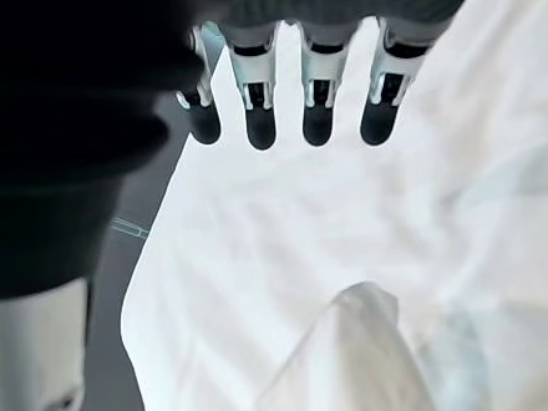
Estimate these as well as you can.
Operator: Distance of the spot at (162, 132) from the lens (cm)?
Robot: 6.6
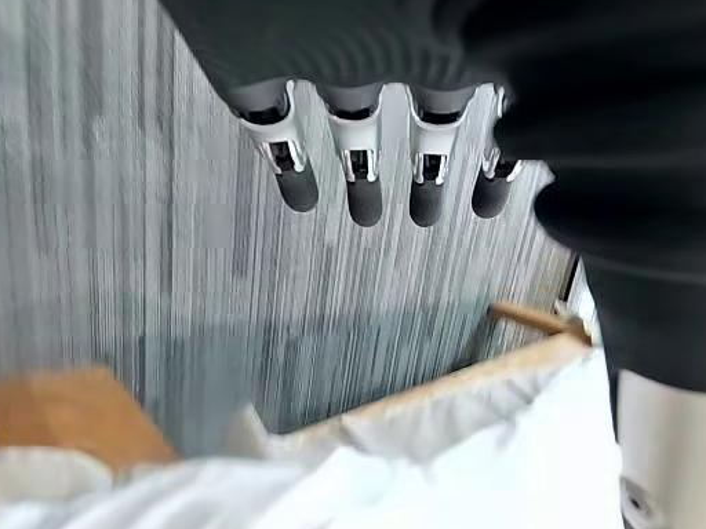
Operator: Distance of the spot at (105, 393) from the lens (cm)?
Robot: 59.8
